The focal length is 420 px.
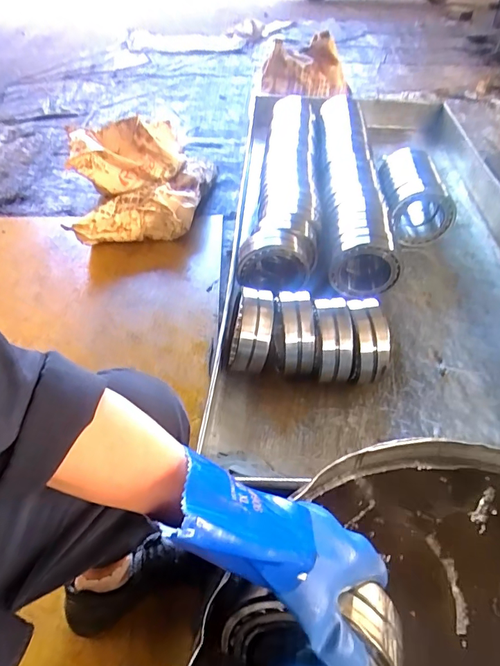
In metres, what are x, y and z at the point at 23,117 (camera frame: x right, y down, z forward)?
(-1.146, -1.093, 2.134)

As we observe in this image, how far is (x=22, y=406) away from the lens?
29.5 cm

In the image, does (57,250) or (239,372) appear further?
(57,250)

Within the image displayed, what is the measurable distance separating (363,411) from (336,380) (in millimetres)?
77

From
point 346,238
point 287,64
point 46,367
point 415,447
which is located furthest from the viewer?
point 287,64

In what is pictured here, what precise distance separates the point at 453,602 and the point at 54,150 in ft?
6.89

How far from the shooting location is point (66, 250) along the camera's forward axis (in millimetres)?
1281

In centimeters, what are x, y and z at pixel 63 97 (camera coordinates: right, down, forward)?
(-103.2, -130.4, 232.8)

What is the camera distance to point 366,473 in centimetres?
52.3

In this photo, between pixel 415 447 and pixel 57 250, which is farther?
pixel 57 250

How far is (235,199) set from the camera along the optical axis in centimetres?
157.6

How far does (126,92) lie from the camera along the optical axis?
2368mm

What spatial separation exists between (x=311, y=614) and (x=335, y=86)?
1971mm

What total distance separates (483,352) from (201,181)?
1.10 m

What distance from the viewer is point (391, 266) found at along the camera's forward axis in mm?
916

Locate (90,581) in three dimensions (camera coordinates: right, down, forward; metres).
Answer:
(-0.226, 0.353, 0.596)

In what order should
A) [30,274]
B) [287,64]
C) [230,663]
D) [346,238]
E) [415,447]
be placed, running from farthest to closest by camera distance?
1. [287,64]
2. [30,274]
3. [346,238]
4. [415,447]
5. [230,663]

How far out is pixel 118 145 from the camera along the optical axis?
4.679 ft

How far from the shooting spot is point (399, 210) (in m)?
1.06

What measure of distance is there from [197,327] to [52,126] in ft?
5.31

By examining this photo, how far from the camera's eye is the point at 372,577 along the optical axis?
380 millimetres

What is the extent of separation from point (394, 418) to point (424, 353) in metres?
0.16

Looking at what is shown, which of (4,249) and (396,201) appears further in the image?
(4,249)
